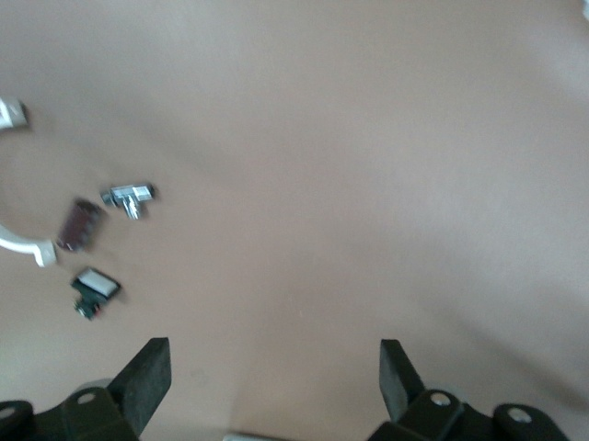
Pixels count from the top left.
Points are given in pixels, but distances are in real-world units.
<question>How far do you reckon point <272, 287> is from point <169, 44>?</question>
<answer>31 cm.</answer>
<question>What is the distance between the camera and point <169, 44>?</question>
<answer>40 cm.</answer>
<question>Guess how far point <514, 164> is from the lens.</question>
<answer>42 cm.</answer>
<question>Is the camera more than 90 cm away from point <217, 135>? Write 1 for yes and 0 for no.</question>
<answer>0</answer>
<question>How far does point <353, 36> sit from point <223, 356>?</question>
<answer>44 cm.</answer>
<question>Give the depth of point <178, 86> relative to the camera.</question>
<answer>41 cm.</answer>
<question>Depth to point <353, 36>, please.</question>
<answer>39 cm.</answer>
